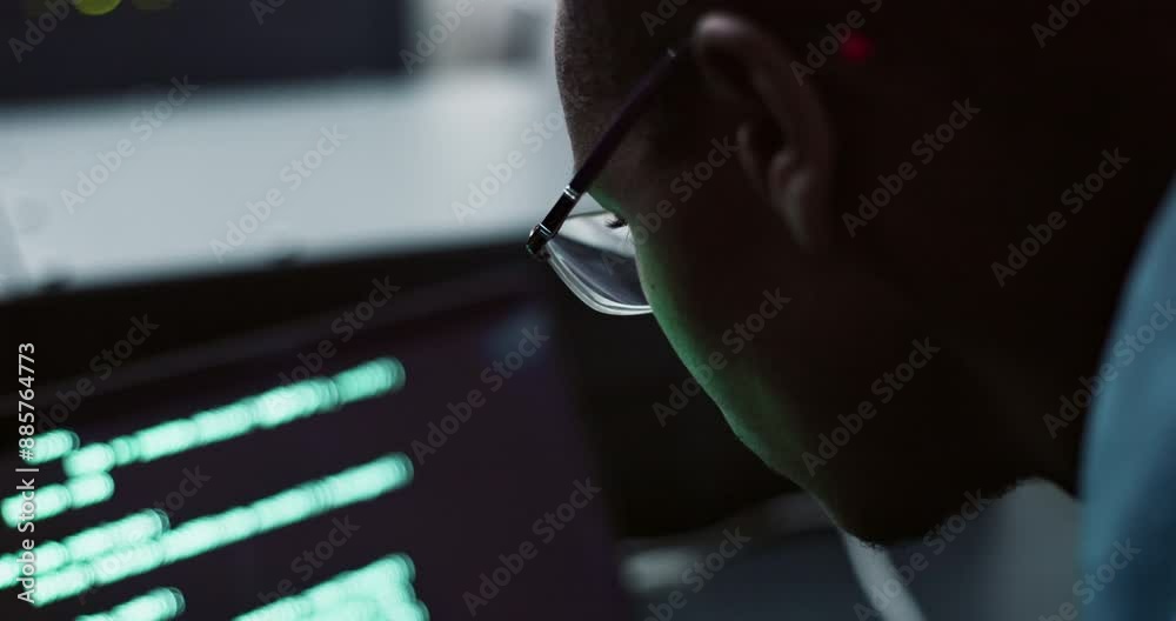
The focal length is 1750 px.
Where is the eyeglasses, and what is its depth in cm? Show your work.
Location: (597, 231)
Endpoints: (581, 299), (668, 49)
Span in pixels = sqrt((668 - 581)^2 + (299 - 49)^2) = 265 px
Real span ≈ 7.7 cm
Distance = focal length * real span / span in pixels = 1750 * 7.7 / 265 = 50.8 cm
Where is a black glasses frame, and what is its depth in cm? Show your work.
Location: (605, 149)
Endpoints: (529, 253), (685, 44)
Span in pixels = sqrt((685 - 529)^2 + (253 - 44)^2) = 261 px
Real span ≈ 6.3 cm
Distance = focal length * real span / span in pixels = 1750 * 6.3 / 261 = 42.2 cm
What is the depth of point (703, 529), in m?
0.731
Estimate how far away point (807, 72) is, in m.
0.389
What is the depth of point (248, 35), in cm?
68.6
